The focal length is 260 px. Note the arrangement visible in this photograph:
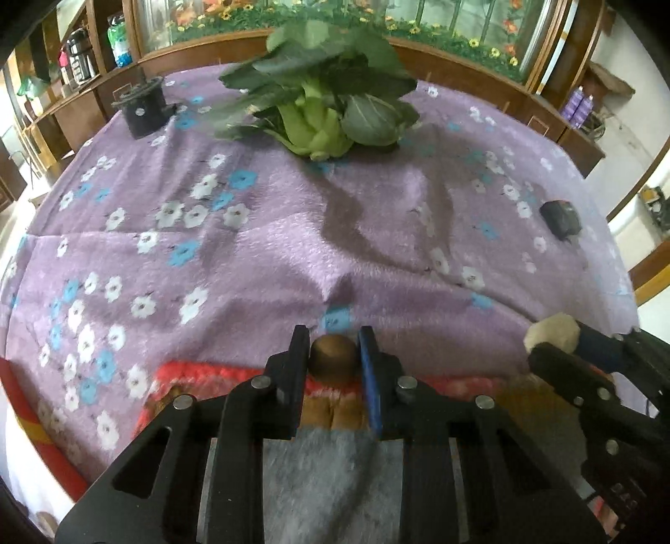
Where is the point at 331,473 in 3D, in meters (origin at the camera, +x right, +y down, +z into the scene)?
(0.000, 0.096, 0.096)

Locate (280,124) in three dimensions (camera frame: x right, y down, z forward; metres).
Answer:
(-0.045, -0.129, 0.193)

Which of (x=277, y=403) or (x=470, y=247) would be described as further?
(x=470, y=247)

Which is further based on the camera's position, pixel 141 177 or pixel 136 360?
pixel 141 177

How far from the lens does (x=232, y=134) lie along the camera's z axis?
0.209 metres

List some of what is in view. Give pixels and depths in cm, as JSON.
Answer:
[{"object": "leafy green vegetable", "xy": [323, 105], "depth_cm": 16.1}, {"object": "purple floral cloth", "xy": [260, 251], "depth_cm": 15.0}, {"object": "small brown round fruit", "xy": [333, 359], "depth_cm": 10.5}, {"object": "grey mat", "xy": [318, 473], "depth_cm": 9.7}]

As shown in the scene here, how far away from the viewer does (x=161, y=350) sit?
0.401 feet

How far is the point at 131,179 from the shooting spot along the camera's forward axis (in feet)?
0.615

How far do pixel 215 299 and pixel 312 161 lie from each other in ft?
0.453

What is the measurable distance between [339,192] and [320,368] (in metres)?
0.122

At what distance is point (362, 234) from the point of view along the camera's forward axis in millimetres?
154

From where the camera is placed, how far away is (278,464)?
0.321ft

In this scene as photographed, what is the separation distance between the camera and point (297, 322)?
136 millimetres

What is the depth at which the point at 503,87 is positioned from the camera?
2.439ft

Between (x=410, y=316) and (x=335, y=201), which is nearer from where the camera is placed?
(x=410, y=316)

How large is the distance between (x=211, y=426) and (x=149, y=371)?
0.087 meters

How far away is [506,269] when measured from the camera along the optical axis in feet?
0.572

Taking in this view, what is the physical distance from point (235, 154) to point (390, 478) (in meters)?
0.264
